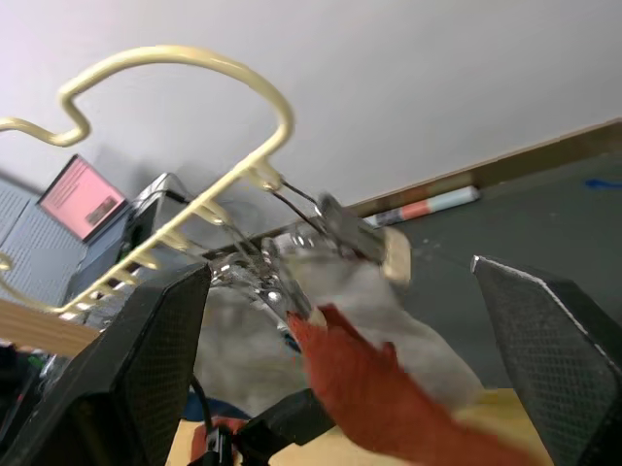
Query: Is the surface at (175, 304) or is the surface at (436, 191) the farther one from the camera?
Result: surface at (436, 191)
Query: Is the surface at (599, 443) or is the surface at (175, 193) the farther one from the camera?
Result: surface at (175, 193)
Query: Is the surface at (181, 382) or is the surface at (17, 225) the farther one from the camera?
Result: surface at (17, 225)
Query: Report the depth value at the surface at (156, 328). (Unit: centimetres) Number only.
Result: 7.0
Query: How far do you reckon the surface at (599, 443) is from the surface at (175, 304)? (Unit: centimetres) Number only.
Result: 8.2
Query: Calculate the distance from the surface at (175, 193) to the surface at (181, 382). (Unit: centimetres) Number only.
Result: 114.4
Query: What's the 3D distance the surface at (17, 225) to the surface at (436, 191)? (Unit: centimetres) Number only.
Result: 157.7
